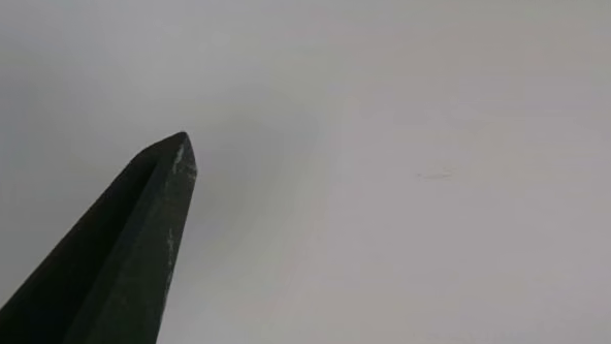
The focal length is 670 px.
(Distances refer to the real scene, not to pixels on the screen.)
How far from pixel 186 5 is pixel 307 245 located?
0.138 metres

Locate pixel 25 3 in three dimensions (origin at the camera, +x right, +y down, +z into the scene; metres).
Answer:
(-0.140, -0.085, 0.358)

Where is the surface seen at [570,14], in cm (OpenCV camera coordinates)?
(13.7, -8.1, 32.9)

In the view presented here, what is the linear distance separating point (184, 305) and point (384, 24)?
0.168m

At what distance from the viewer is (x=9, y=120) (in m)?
0.344

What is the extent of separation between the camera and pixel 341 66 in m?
0.334

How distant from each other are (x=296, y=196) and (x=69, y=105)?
0.397 feet

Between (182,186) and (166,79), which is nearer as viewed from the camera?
(182,186)

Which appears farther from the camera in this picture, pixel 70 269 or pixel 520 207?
pixel 520 207

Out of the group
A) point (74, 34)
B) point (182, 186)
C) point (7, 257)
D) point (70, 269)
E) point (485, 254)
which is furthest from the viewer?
point (74, 34)

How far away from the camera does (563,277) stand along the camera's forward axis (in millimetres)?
300

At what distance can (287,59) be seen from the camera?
0.338 metres

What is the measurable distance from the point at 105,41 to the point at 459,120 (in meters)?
0.181

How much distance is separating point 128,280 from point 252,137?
0.782 feet

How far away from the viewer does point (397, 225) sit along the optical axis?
12.32 inches

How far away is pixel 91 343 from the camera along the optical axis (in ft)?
0.267

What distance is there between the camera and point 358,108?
32.8 centimetres

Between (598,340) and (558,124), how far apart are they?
0.344 feet

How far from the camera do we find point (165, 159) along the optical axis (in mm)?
115

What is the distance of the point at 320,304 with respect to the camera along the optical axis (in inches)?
12.13

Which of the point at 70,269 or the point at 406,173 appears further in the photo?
the point at 406,173

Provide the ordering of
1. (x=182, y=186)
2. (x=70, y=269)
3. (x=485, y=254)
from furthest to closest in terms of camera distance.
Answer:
(x=485, y=254)
(x=182, y=186)
(x=70, y=269)

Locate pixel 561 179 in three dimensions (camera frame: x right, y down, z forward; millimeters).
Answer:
(125, 3, 310)
